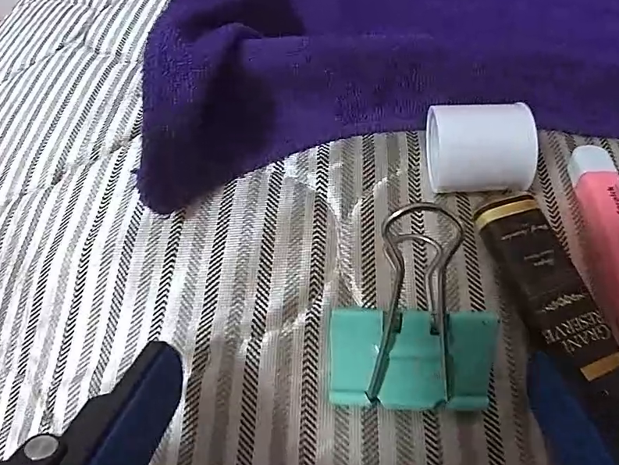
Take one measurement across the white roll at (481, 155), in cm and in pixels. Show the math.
True size ≈ 2.7 cm
Edges: (480, 104), (483, 192)
Apparent size = √((483 - 480)² + (192 - 104)²) = 88 px
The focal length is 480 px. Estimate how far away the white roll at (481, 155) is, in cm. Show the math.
Depth = focal length × true size / apparent size = 480 × 2.7 / 88 = 14.7 cm
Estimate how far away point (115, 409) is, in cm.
7.8
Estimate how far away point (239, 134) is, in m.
0.154
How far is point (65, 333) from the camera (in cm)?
13.0
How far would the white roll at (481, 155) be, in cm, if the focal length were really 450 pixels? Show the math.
Depth = focal length × true size / apparent size = 450 × 2.7 / 88 = 13.8 cm
